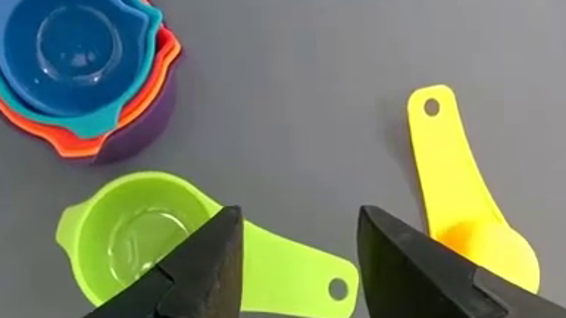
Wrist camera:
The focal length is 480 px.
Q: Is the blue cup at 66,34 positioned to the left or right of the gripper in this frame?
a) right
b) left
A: b) left
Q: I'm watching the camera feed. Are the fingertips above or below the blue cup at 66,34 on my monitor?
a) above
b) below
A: b) below
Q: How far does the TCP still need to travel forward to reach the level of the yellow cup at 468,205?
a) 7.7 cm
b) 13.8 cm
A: b) 13.8 cm
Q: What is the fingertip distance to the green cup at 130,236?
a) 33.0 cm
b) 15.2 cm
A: b) 15.2 cm
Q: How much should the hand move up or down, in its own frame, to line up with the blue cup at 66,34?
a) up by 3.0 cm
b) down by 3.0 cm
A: a) up by 3.0 cm
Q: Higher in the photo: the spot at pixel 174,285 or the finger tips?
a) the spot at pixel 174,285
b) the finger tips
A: b) the finger tips
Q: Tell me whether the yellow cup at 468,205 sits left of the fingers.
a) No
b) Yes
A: a) No
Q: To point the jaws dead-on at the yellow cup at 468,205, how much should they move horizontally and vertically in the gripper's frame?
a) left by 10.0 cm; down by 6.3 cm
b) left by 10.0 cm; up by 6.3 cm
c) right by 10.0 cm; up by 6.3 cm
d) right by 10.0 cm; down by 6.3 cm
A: d) right by 10.0 cm; down by 6.3 cm
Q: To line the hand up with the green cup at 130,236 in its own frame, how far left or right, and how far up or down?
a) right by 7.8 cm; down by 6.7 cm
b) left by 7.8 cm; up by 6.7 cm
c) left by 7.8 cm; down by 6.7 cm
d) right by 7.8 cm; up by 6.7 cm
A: c) left by 7.8 cm; down by 6.7 cm
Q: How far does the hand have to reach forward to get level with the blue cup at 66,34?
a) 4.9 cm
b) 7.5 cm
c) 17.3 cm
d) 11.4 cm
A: d) 11.4 cm
